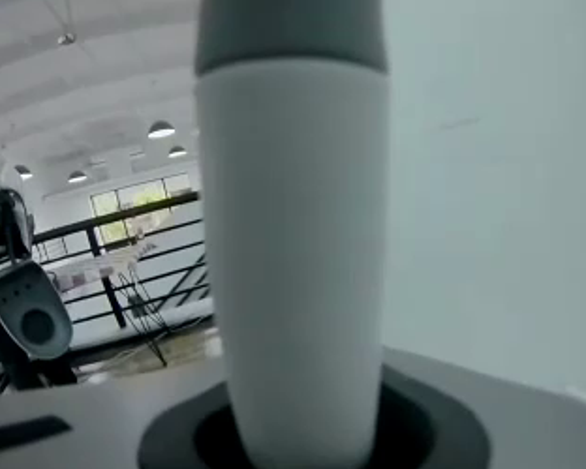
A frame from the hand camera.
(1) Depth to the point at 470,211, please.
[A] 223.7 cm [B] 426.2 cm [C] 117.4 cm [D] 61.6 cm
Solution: D
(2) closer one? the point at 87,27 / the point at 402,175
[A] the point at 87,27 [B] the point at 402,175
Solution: B
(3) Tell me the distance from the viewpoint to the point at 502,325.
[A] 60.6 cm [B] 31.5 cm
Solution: A
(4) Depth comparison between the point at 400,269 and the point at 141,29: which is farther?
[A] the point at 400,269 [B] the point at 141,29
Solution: B
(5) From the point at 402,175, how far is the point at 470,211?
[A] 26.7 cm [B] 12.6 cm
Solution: A
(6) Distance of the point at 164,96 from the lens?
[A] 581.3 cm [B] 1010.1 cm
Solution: A
